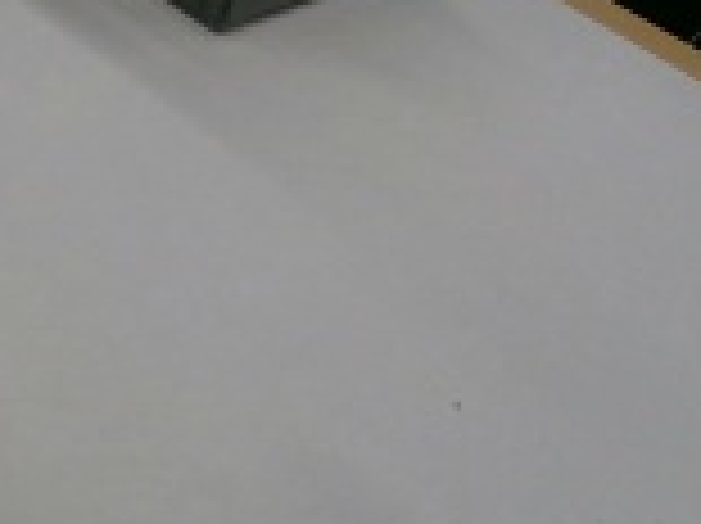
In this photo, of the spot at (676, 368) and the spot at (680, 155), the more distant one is the spot at (680, 155).
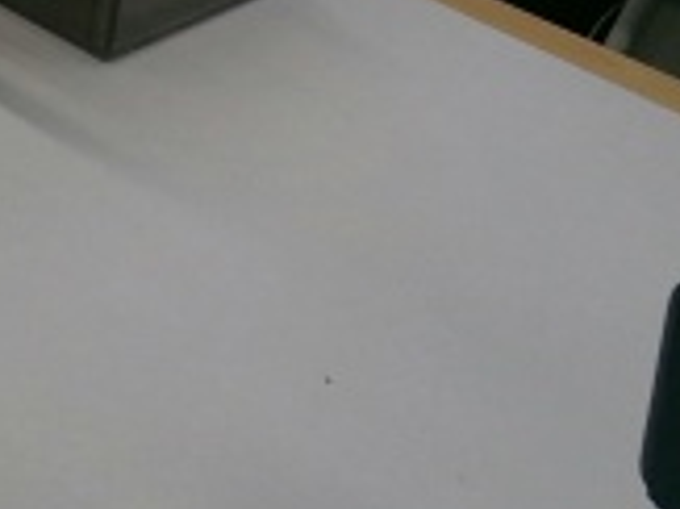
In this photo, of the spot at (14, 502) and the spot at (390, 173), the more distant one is the spot at (390, 173).
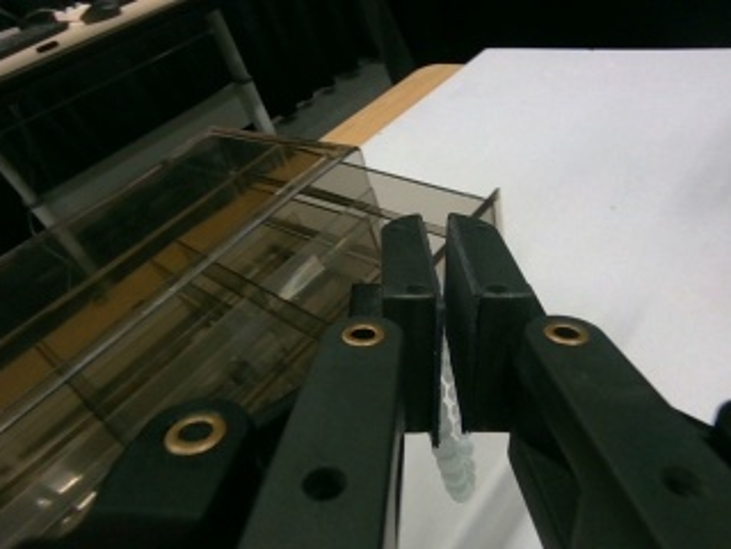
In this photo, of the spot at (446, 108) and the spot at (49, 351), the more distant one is the spot at (446, 108).
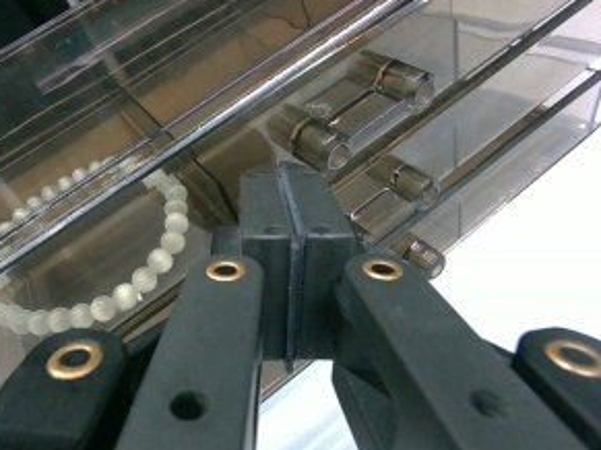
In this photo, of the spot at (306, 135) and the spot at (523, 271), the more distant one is the spot at (523, 271).
